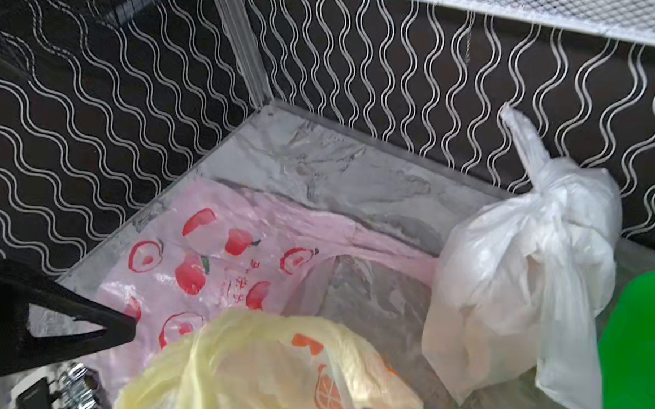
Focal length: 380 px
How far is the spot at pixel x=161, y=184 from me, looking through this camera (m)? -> 0.790 metres
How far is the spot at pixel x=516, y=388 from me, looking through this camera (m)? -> 0.411 metres
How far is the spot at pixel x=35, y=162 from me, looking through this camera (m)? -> 0.613 metres
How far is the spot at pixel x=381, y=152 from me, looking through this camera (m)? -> 0.692 metres
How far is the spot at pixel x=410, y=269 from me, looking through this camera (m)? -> 0.529 metres
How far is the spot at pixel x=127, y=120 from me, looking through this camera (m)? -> 0.698 metres
